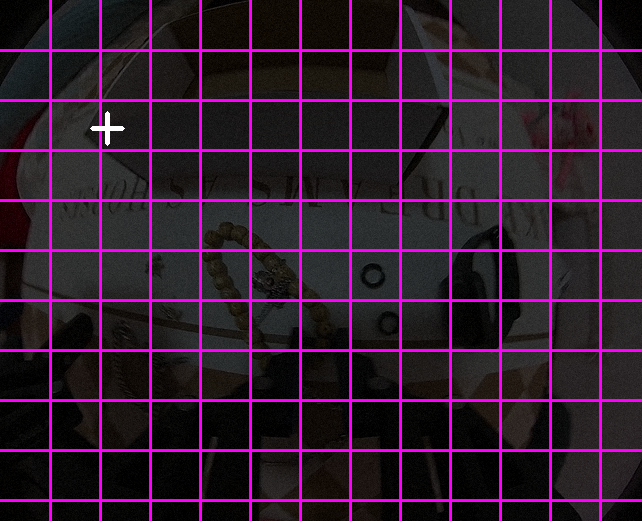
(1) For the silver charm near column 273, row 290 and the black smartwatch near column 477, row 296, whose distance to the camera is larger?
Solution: The silver charm lies farther out.
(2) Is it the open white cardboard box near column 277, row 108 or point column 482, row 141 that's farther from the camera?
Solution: Point column 482, row 141 is deeper.
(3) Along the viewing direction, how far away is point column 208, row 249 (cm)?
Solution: Maybe 13.2 cm.
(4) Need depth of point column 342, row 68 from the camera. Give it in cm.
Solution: Depth: 14.7 cm.
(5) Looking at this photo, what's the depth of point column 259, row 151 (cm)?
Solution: Maybe 11.3 cm.
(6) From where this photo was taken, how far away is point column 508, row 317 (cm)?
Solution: It's about 11.3 cm away.
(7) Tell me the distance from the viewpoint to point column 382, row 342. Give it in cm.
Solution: 12.8 cm, roughly.
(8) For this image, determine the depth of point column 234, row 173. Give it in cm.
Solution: About 13.8 cm.
